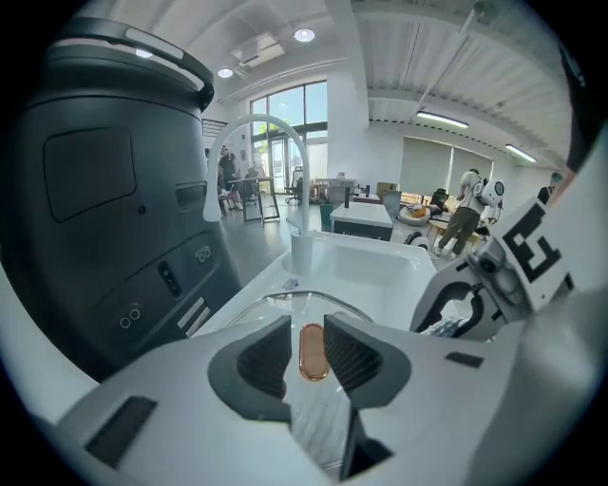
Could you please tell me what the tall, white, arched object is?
It is a faucet with a curved neck.
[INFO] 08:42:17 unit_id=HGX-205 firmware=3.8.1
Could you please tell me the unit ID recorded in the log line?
The unit ID is HGX-205.
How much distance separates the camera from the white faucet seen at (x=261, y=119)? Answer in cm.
~19.3 cm.
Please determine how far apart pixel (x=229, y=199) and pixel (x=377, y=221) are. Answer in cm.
~387.5 cm.
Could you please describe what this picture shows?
A fisheye view from a robot's gripper shows its dark jaws in front of a white basin, with a bright, open indoor space and several people in the background.
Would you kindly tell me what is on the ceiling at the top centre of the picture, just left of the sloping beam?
It is a round ceiling light that is switched on.
